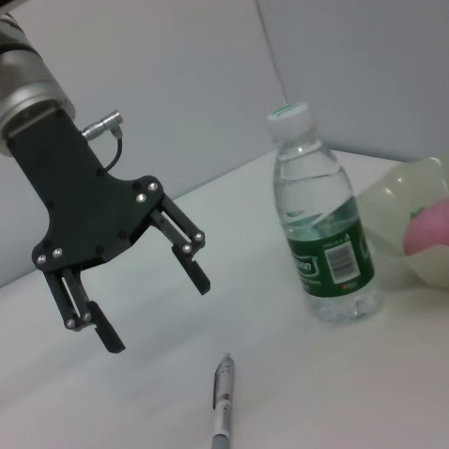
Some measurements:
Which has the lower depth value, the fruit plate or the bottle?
the bottle
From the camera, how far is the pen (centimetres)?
45.2 cm
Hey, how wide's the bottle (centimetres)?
5.6 cm
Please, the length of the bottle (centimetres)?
17.8 cm
